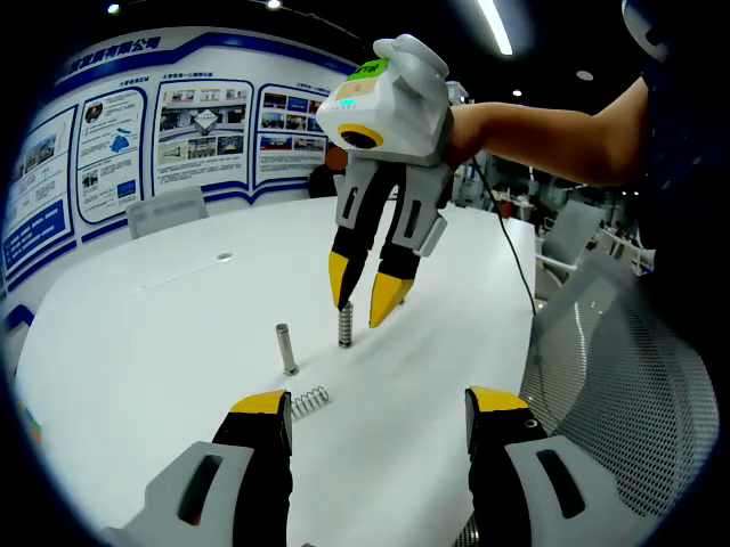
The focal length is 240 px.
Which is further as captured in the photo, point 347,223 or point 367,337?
point 367,337

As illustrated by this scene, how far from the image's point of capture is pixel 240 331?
0.887 ft

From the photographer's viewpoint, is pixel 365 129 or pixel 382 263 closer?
pixel 365 129

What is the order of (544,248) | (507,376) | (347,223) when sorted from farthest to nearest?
1. (544,248)
2. (507,376)
3. (347,223)

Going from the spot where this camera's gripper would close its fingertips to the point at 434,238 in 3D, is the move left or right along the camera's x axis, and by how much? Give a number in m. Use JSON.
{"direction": "right", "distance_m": 0.038}

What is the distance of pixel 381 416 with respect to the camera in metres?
0.19

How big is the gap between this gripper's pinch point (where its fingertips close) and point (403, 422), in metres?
0.10

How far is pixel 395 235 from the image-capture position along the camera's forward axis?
0.538ft

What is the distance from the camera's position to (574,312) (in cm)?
25.8

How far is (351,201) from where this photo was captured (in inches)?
7.15

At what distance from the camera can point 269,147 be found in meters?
1.92

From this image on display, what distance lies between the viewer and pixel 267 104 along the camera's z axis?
1655 mm

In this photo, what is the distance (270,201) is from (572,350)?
8.219 feet

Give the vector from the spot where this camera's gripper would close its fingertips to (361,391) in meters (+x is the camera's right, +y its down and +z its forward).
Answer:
(-0.015, 0.048, 0.099)

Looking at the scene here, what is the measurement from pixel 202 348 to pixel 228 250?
35.8cm

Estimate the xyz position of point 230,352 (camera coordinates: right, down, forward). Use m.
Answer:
(-0.163, 0.083, 0.235)

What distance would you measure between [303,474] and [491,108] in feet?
1.11

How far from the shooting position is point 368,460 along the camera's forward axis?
149 mm

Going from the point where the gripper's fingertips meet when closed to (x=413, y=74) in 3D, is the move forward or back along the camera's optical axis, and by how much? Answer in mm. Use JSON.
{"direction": "back", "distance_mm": 30}

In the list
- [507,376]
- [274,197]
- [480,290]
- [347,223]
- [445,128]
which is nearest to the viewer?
[445,128]

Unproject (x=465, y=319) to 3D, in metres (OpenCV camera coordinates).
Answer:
(0.138, 0.058, 0.336)

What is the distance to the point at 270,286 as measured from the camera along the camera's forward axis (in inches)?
14.90

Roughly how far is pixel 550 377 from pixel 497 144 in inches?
10.74

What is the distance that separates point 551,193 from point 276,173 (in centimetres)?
462.7

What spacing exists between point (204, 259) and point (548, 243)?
1.77 m

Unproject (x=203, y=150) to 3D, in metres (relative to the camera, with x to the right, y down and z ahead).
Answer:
(-1.402, -1.072, 1.429)

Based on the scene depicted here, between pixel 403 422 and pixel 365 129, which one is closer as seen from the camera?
pixel 365 129
